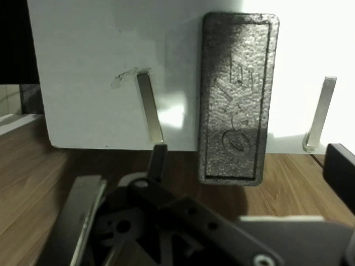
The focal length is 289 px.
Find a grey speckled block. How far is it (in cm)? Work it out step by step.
Location: (236, 97)
Opposite edges: (233, 185), (240, 13)
Apparent size = √((240 - 233)² + (185 - 13)²) = 172 px
True size ≈ 11.5 cm
Distance from the camera = focal length · true size / apparent size = 289 · 11.5 / 172 = 19.3 cm
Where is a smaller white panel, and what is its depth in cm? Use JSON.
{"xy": [81, 112], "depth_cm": 24.8}
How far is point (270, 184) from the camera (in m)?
0.630
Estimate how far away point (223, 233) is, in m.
0.080
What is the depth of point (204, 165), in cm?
20.5
